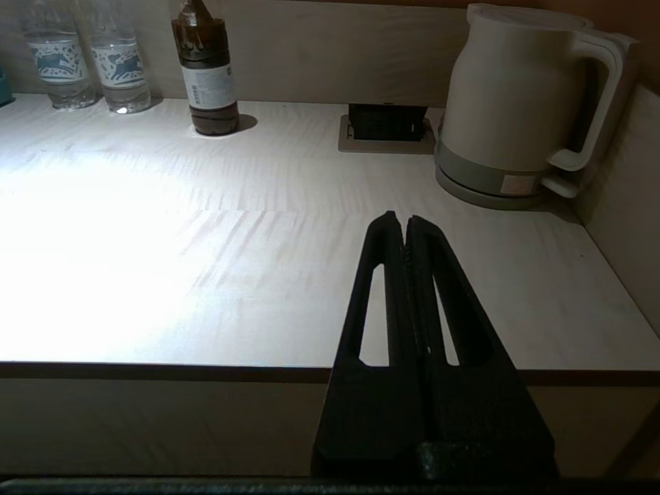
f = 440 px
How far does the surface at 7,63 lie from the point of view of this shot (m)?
About 0.734 m.

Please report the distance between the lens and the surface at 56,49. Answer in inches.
About 26.1 in.

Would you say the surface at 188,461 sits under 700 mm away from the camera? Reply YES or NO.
YES.

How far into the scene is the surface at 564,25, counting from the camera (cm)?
About 38.8 cm.

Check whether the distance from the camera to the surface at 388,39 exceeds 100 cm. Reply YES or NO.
NO.

